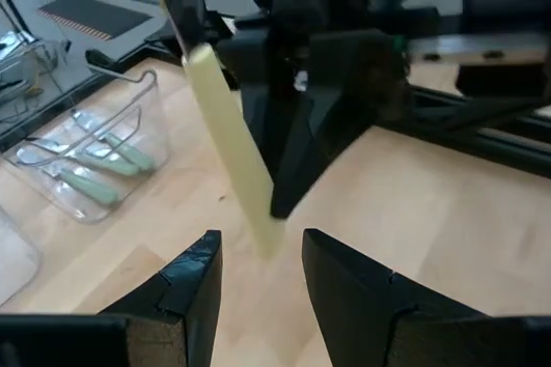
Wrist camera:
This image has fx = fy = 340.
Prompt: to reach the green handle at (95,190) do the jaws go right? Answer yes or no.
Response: No.

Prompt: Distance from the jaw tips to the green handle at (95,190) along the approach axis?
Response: About 290 millimetres.

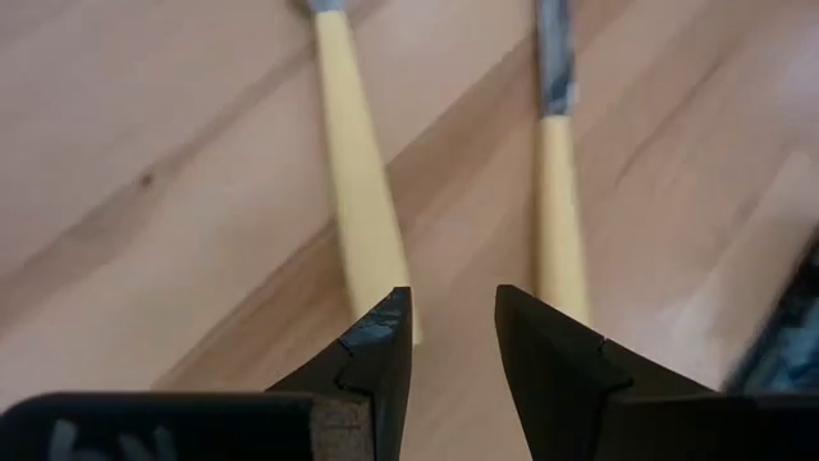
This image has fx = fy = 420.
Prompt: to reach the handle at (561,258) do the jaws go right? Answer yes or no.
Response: Yes.

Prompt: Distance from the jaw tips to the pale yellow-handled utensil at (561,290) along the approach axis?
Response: About 48 millimetres.

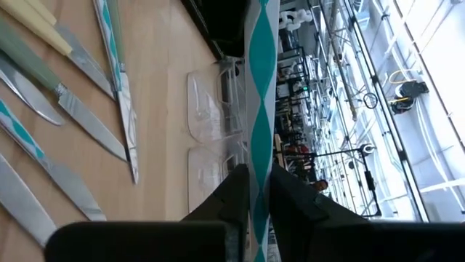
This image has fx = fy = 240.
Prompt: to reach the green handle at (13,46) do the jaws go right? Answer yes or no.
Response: No.

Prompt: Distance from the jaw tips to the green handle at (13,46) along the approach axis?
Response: About 81 millimetres.

